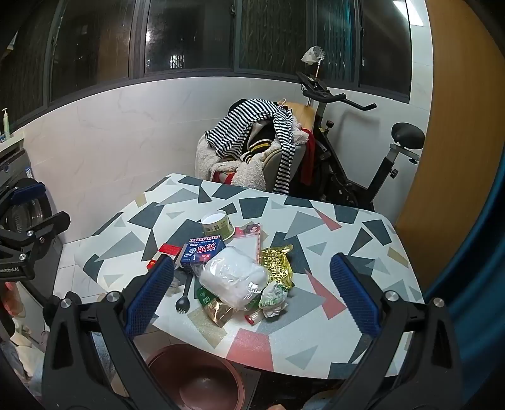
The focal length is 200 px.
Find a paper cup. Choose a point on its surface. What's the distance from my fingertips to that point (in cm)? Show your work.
Where the fingertips would meet: pixel (254, 255), depth ≈ 12.9 cm
Paper cup: pixel (218, 225), depth ≈ 47.1 cm
Ahead = object depth - fingertip depth = 47.1 - 12.9 = 34.2 cm
Right of the fingertips ≈ -8.5 cm
Down from the fingertips ≈ 1.9 cm
Straight-line distance = √(ahead² + right² + down²) = √(34.2² + (-8.5)² + 1.9²) = 35.3 cm
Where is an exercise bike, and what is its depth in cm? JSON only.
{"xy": [380, 179], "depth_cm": 89.3}
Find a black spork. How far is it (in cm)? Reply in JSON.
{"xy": [184, 299], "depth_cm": 34.5}
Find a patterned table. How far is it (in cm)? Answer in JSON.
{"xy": [341, 239], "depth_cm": 52.3}
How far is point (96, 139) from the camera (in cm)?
87.5
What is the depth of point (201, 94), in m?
1.099
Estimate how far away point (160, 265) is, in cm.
9.6
